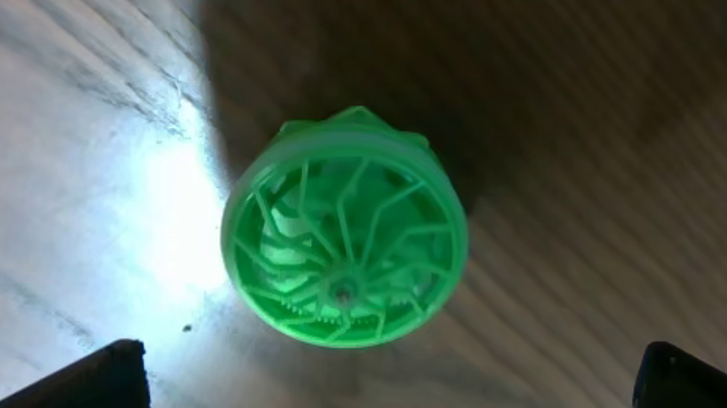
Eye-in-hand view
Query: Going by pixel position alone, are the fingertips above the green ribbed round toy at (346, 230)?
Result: No
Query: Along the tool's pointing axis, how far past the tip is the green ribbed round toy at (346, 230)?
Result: Approximately 1.6 cm
